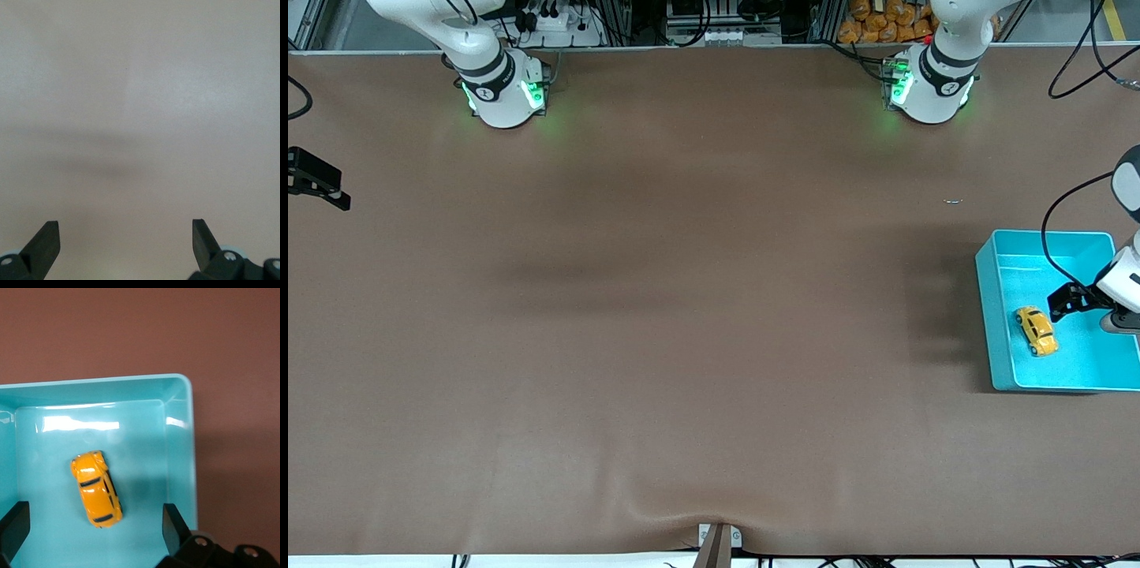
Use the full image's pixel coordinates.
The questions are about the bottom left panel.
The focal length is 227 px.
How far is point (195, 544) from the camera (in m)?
0.103
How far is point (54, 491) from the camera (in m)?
0.332
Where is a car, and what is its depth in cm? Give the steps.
Position in the image: (95, 488)
Opposite edges: (83, 453), (109, 526)
Size in the image = sqrt((109 - 83)**2 + (526 - 453)**2) = 77 px
True size ~ 10.2 cm
Distance = focal length * true size / size in the image = 227 * 10.2 / 77 = 30.1 cm
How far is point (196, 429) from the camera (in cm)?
31.6
